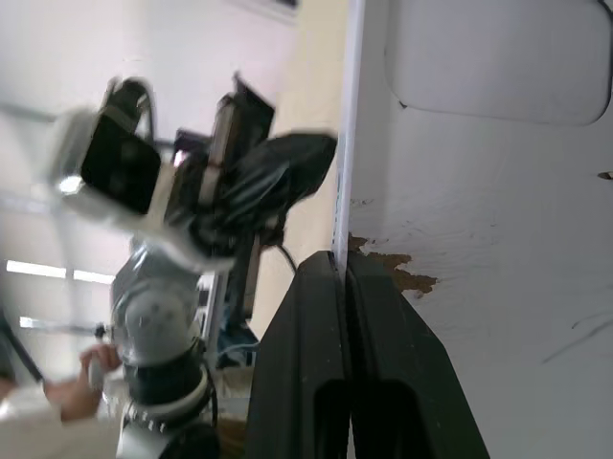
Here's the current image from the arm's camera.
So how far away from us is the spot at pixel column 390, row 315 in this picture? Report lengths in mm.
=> 68 millimeters.
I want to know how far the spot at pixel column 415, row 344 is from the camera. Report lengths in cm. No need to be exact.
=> 6 centimeters.
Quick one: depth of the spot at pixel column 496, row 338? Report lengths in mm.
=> 111 millimeters.
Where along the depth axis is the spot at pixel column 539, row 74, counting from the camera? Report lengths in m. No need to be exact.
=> 0.12 meters.
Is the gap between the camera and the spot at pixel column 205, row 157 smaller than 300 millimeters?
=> Yes.
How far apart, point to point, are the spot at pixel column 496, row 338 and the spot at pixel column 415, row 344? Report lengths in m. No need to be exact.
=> 0.06 meters.
